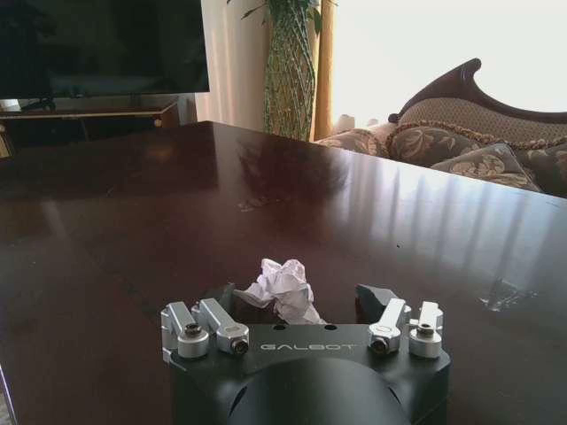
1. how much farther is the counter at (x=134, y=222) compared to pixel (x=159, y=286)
Seen from the camera, the counter at (x=134, y=222) lies further off than pixel (x=159, y=286) by about 8.9 cm.
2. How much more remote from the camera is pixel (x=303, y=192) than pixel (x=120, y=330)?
Taking pixel (x=120, y=330) as the reference, pixel (x=303, y=192) is farther away by 18.8 cm.
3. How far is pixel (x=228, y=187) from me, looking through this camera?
The distance between the lens and pixel (x=228, y=187) is 41.5 cm.
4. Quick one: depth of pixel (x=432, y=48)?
From the lens, pixel (x=432, y=48) is about 204.0 cm away.
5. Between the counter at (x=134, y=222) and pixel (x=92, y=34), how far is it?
Pixel (x=92, y=34) and the counter at (x=134, y=222) are 224.7 cm apart.
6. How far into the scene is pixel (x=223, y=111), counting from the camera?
By my estimate, pixel (x=223, y=111) is 266.1 cm from the camera.
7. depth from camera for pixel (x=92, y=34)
Relative to the camera, pixel (x=92, y=34) sits at a depth of 203.9 cm.
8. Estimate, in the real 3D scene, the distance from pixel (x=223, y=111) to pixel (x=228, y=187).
The actual distance between pixel (x=223, y=111) and pixel (x=228, y=187) is close to 240.2 cm.
